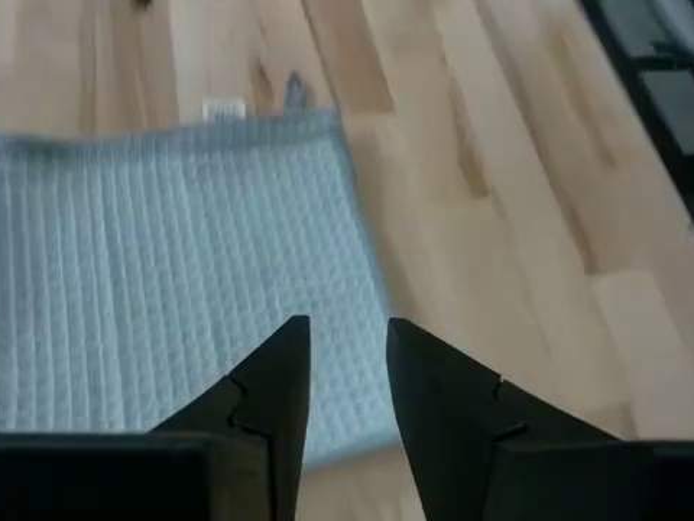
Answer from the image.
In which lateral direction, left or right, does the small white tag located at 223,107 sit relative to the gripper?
The answer is left.
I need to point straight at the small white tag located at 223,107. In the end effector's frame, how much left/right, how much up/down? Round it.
Shift 6 cm to the left and 5 cm up.
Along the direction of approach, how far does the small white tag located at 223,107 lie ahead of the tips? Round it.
I'd say 20 cm.
